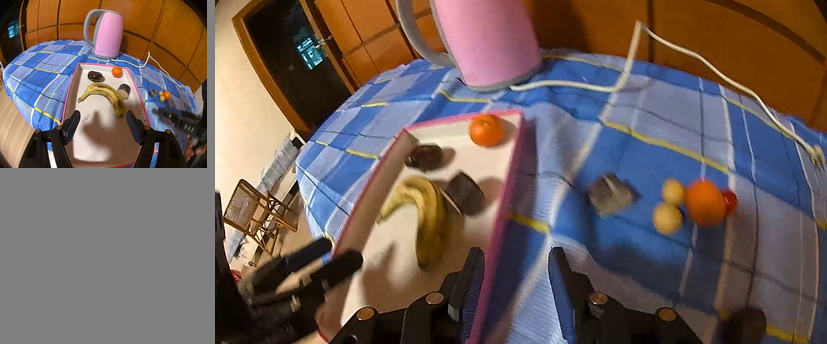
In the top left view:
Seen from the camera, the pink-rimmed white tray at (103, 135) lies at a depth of 0.150 m.
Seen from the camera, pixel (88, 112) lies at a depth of 0.181 m.
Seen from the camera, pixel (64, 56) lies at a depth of 0.338 m.
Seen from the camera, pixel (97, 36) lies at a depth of 0.291 m.
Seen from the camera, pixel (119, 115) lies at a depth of 0.174 m.
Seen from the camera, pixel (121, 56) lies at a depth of 0.421 m.
